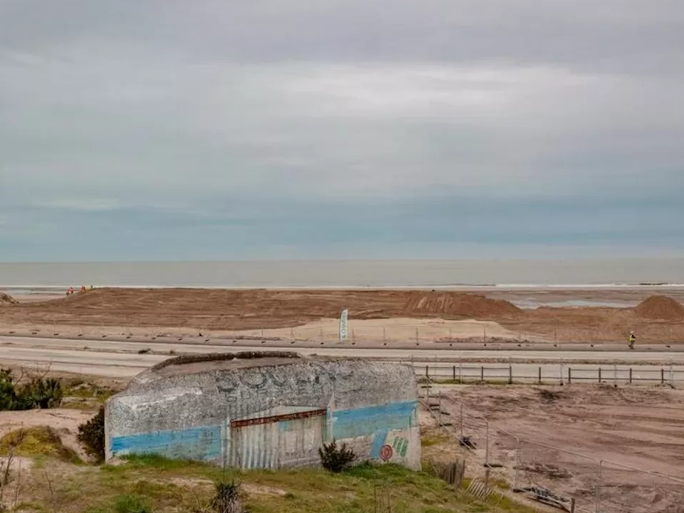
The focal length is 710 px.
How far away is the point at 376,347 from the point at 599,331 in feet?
69.4

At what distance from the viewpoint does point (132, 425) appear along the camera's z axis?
52.2 ft

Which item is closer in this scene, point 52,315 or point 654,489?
point 654,489

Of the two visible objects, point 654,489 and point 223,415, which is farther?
point 654,489

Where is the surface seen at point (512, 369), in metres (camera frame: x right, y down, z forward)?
(9.68, 6.46, 40.74)

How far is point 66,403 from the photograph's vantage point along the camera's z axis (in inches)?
1094

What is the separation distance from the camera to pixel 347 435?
18.7m

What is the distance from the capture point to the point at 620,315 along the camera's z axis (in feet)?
219

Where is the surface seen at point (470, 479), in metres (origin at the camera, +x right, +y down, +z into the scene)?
(3.82, 6.63, 21.23)

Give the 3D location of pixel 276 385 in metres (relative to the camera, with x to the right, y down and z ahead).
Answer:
(-1.66, 3.26, 17.81)

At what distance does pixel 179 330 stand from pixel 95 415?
132 feet

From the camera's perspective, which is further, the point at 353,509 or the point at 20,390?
the point at 20,390

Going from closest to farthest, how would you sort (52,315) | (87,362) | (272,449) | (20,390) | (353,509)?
(353,509), (272,449), (20,390), (87,362), (52,315)

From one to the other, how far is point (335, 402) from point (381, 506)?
4.58m

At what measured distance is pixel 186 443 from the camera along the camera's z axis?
16.4m

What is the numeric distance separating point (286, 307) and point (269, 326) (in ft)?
38.7

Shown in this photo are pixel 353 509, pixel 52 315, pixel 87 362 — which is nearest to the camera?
pixel 353 509

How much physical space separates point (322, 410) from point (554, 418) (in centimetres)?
1440

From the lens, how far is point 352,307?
7357cm

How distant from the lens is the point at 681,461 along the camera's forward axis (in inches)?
935

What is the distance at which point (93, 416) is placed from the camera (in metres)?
20.8

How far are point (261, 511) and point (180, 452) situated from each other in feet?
12.9

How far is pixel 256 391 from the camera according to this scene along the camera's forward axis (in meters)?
17.5
